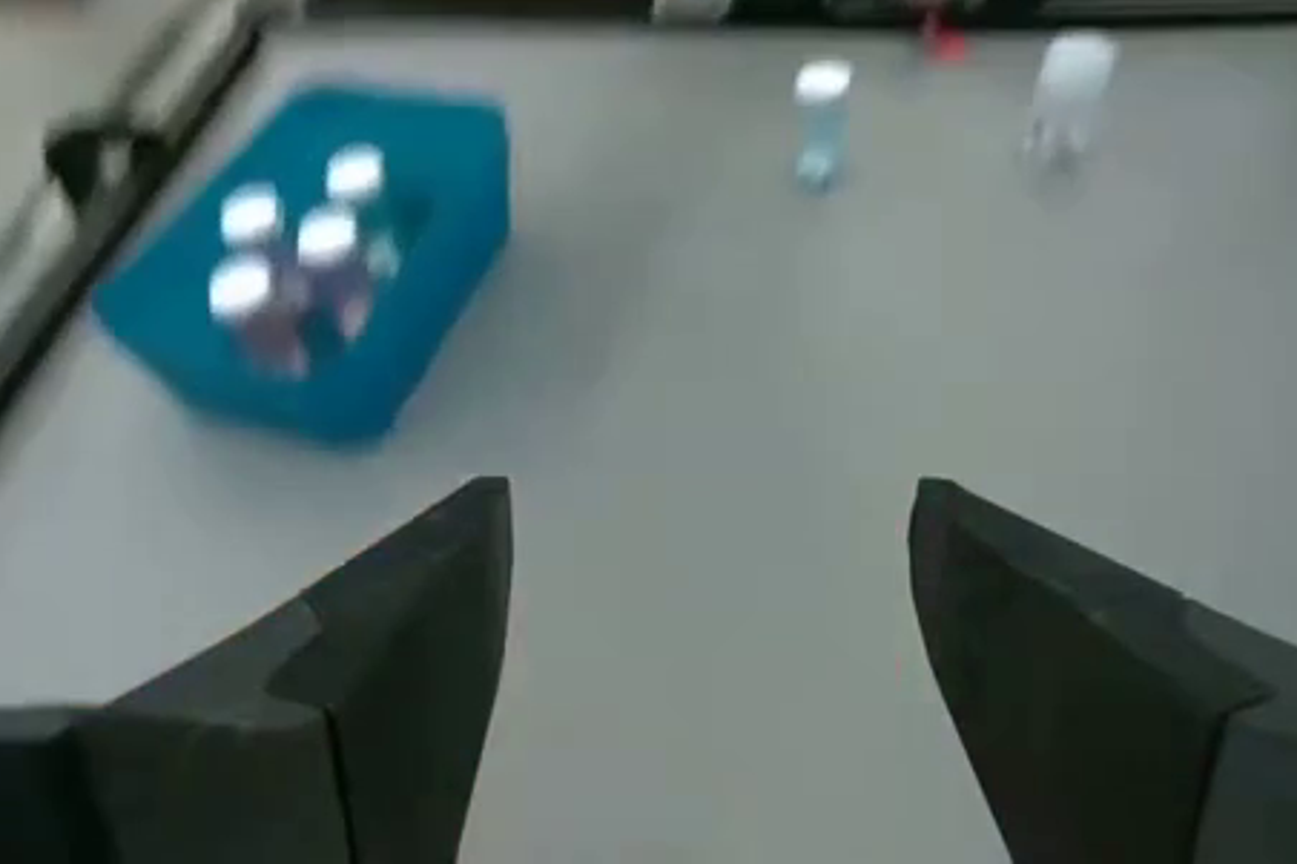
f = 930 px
In the real scene, the teal bin at x=437, y=133 and the white round cap at x=239, y=276 are separated by 13 cm, point to point.
The span of the teal bin at x=437, y=133 from edge to edge is 21 cm.
